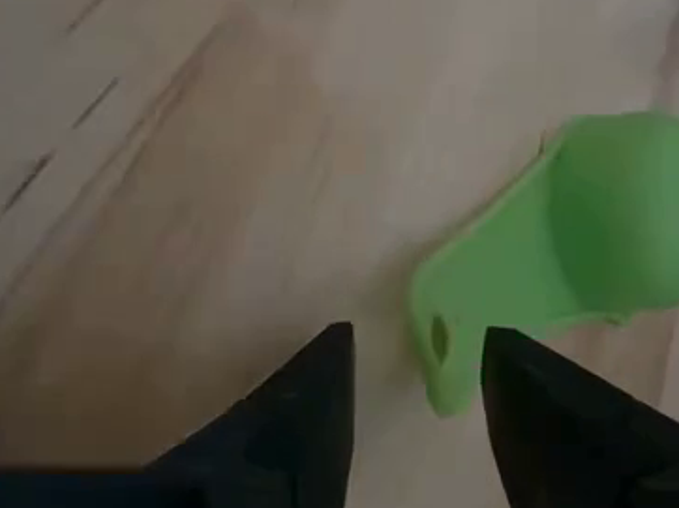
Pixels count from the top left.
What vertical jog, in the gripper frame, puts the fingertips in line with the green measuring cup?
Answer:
I'd say 2 mm up.
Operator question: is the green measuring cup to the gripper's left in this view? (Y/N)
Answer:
N
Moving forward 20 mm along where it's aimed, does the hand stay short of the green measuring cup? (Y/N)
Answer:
Y
